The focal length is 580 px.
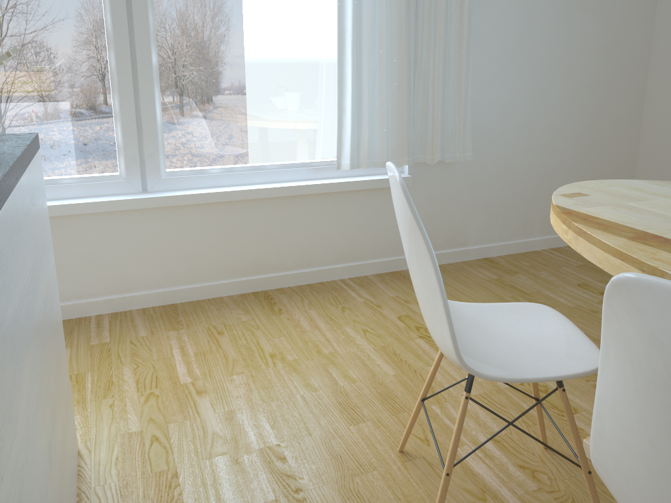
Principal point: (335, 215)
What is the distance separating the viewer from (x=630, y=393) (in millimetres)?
711

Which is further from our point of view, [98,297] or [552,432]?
[98,297]

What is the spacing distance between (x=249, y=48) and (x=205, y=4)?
0.90ft

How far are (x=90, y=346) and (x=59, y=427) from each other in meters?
1.13

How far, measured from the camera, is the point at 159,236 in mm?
2727

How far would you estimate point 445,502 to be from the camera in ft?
5.03

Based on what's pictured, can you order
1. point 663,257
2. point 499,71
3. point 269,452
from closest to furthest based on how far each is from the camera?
point 663,257
point 269,452
point 499,71

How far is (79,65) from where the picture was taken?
252 centimetres

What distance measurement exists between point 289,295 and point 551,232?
1.78 metres

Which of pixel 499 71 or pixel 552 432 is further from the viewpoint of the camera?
pixel 499 71

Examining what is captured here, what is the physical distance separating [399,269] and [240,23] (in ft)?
5.09

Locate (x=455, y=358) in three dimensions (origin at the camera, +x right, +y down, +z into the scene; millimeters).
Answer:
(252, 303, 1223)

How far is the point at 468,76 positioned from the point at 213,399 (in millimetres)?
2083

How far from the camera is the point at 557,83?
3.40 metres

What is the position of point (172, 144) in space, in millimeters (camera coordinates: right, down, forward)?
(-773, -334, 2743)

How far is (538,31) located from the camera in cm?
327

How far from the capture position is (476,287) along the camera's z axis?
302 centimetres

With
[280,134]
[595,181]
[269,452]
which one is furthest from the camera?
[280,134]

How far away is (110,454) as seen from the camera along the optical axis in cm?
172

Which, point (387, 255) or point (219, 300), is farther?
point (387, 255)

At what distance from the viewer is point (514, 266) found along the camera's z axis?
333 centimetres

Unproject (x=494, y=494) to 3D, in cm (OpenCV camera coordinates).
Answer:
(43, 75, 156)

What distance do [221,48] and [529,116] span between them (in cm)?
181
